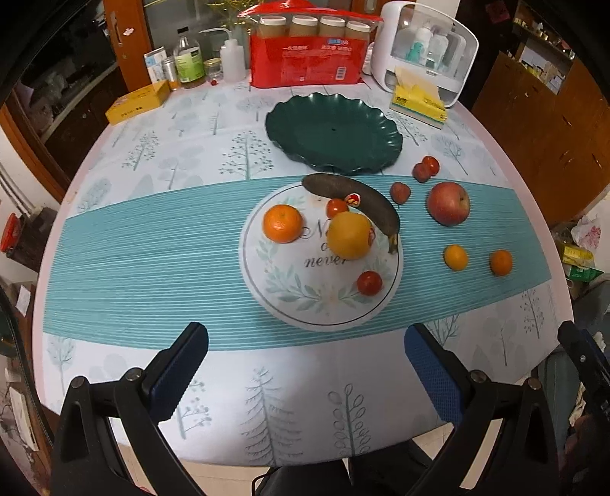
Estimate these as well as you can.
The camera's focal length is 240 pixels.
[request] Determine which object is narrower in real life: the small yellow citrus at column 348, row 228 or the yellow tissue pack at column 416, row 99.
[reply] small yellow citrus
[request] Seen in the photo, is the small yellow citrus at column 348, row 228 positioned left or right of the red apple at column 448, row 203?
[reply] left
[request] The yellow tissue pack at column 416, row 99 won't move. To reach it, does the red apple at column 448, row 203 go up or down in the image?
[reply] up
[request] What 3D move in camera directions (left/right, up/down, forward/back) takes the brown banana at column 358, row 195 to the position of the red apple at column 448, row 203? (Unit: cm)
[reply] 12.4 to the right, 0.6 down and 1.6 back
[request] On screen, relative to the small yellow citrus at column 348, row 228, is the yellow tissue pack at column 416, row 99 up or down?
[reply] up
[request] Seen from the camera, does the yellow tissue pack at column 416, row 99 appear farther or closer than the small yellow citrus at column 348, row 228?
[reply] farther
[request] left or right: which way should the yellow tissue pack at column 416, row 99 move to be centred horizontally in the shot?
[reply] left
